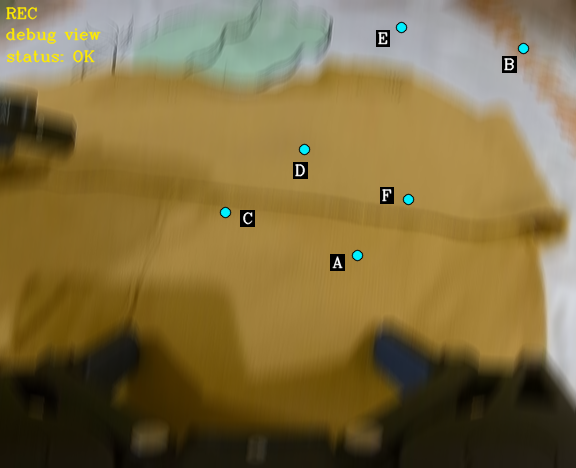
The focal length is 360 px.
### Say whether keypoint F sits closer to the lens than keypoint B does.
yep

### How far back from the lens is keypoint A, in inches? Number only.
6.1

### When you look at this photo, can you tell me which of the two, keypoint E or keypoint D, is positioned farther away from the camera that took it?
keypoint E

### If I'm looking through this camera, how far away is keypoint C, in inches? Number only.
6.7

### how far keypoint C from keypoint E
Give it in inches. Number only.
15.0

